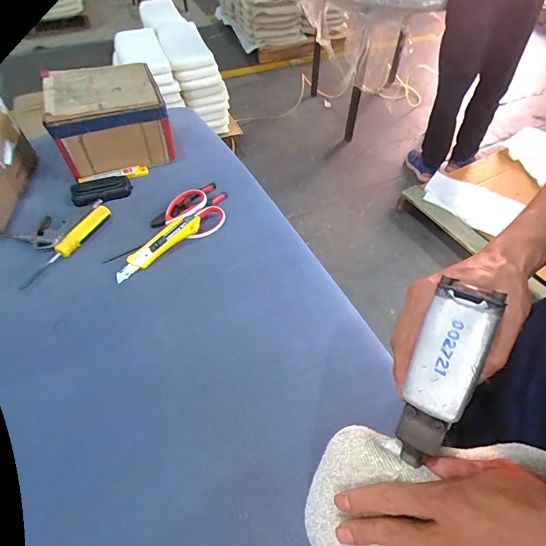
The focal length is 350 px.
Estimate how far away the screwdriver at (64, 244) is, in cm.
59.0
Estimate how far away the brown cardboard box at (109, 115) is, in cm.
72.7
